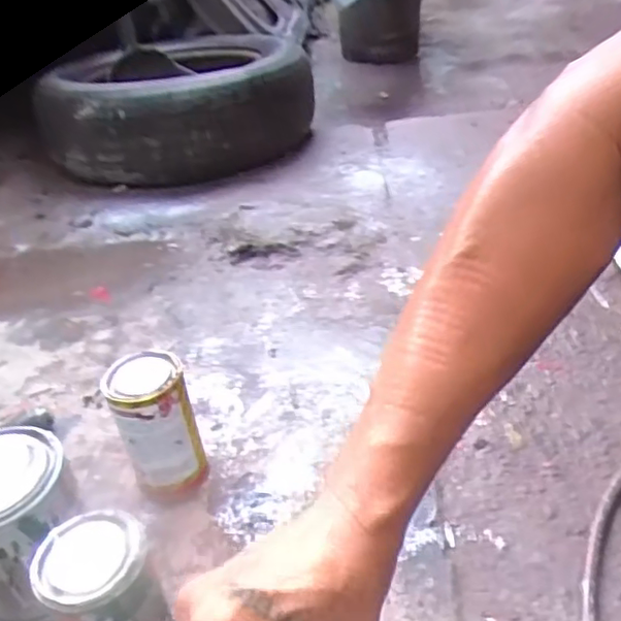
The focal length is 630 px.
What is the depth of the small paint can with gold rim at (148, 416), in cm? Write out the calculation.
Opposite edges: (131, 354), (188, 492)
Real size ≈ 14.4 cm
Size in the image = √((188 - 131)² + (492 - 354)²) = 149 px
Depth = focal length × real size / size in the image = 630 × 14.4 / 149 = 60.9 cm
